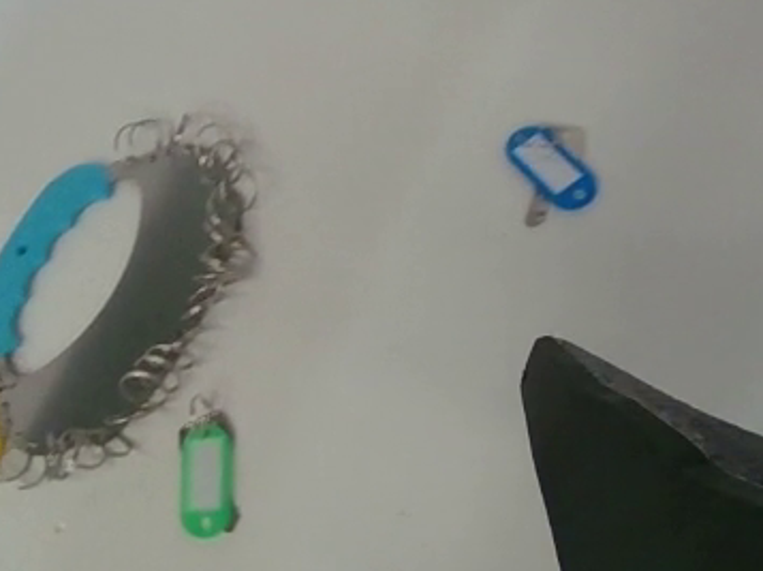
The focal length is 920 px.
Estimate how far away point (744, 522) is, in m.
0.083
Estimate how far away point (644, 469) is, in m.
0.104
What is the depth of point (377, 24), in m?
0.477
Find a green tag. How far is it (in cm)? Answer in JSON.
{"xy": [208, 507], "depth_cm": 38.9}
